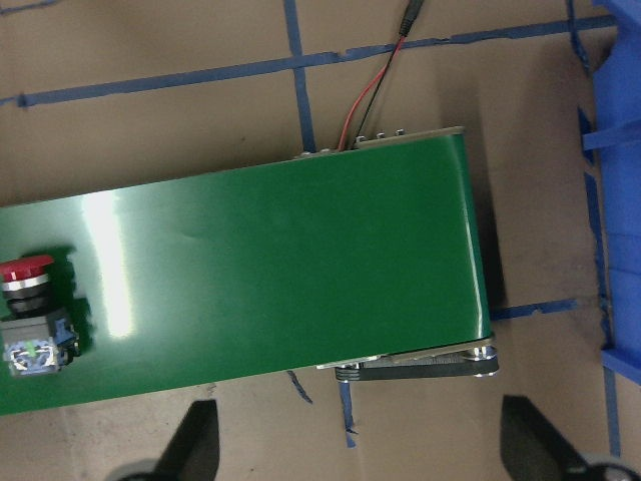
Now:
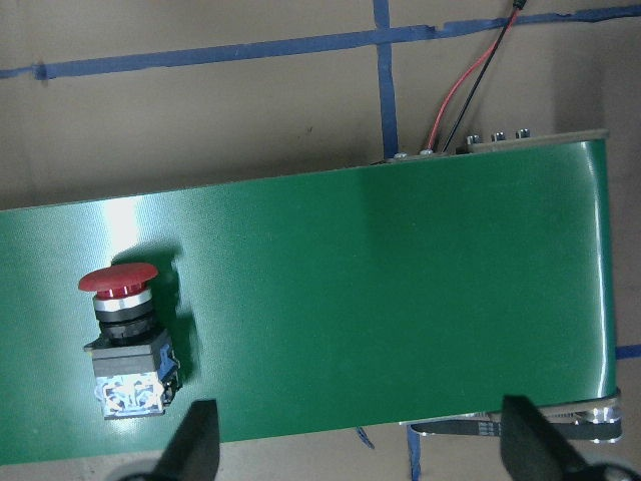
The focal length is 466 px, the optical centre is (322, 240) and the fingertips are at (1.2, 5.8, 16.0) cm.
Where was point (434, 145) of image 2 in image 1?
[344, 147]
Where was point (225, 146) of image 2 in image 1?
[174, 155]
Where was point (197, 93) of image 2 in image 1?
[149, 113]
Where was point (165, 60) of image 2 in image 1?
[123, 88]
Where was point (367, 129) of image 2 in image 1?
[289, 137]
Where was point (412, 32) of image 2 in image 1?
[320, 58]
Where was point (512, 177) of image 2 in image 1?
[391, 168]
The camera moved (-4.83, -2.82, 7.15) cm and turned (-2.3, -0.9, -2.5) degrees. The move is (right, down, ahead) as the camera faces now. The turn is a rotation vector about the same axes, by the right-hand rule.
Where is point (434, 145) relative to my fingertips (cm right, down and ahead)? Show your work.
Match in image 1: (344, 147)
Lens distortion: small
Corrected for the turn = (344, 147) rotated by (2.3, 0.9, 2.5) degrees = (356, 129)
Parallax in x = 356 - 434 = -78 px
Pixels from centre = 356 - 322 = 34 px
Depth = (focal length * move right - pixels from centre * move ahead) / parallax = (466 * (-4.83) - 34 * 7.15) / (-78) = (-2250.78 - 243.1) / (-78) = -2493.88 / (-78) = 32.0 cm
Right of the camera = (x - centre x) * depth / focal length = (434 - 322) * 32.0 / 466 = 7.7 cm
Down from the camera = (y - centre y) * depth / focal length = (145 - 240) * 32.0 / 466 = -6.5 cm
From the fingertips = (right, down, depth) - fingertips = (7.7, -6.5, 32.0) - (1.2, 5.8, 16.0) = (6.5, -12.3, 16.0) cm
Is that point where the fingertips would close? no
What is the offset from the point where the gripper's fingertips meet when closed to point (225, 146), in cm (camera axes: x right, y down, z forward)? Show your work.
Match in image 1: (174, 155)
Lens distortion: small
Corrected for the turn = (174, 155) rotated by (2.3, 0.9, 2.5) degrees = (185, 130)
Parallax in x = 185 - 225 = -40 px
Pixels from centre = 185 - 322 = -137 px
Depth = (focal length * move right - pixels from centre * move ahead) / parallax = (466 * (-4.83) - (-137) * 7.15) / (-40) = (-2250.78 - (-979.55)) / (-40) = -1271.23 / (-40) = 31.8 cm
Right of the camera = (x - centre x) * depth / focal length = (225 - 322) * 31.8 / 466 = -6.6 cm
Down from the camera = (y - centre y) * depth / focal length = (146 - 240) * 31.8 / 466 = -6.4 cm
From the fingertips = (right, down, depth) - fingertips = (-6.6, -6.4, 31.8) - (1.2, 5.8, 16.0) = (-7.8, -12.2, 15.8) cm
Is that point where the fingertips would close? no
